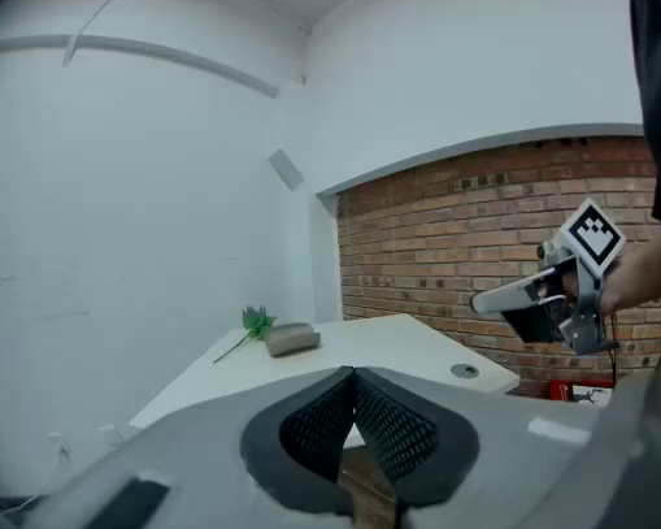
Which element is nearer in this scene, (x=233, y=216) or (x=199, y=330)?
(x=199, y=330)

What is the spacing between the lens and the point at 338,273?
117.2cm

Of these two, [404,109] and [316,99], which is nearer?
[404,109]

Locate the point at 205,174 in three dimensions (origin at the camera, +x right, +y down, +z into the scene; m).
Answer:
(-0.585, -0.417, 0.810)

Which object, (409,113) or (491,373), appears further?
(409,113)

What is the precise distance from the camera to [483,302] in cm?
16.6

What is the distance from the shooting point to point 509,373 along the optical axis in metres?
0.290

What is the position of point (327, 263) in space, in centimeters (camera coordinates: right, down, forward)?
(-1.6, -0.8, 112.8)

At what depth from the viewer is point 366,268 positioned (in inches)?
40.26

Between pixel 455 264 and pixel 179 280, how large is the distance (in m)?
1.139

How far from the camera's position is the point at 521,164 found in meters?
0.490

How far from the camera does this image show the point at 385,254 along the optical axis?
94.2cm

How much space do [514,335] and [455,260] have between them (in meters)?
0.385

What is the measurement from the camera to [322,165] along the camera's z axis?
3.340ft

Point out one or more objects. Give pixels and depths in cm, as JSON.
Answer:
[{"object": "case", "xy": [291, 338], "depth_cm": 54.4}]

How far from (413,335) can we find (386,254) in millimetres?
448

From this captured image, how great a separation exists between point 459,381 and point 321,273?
33.88 inches

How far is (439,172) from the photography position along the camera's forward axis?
731 millimetres
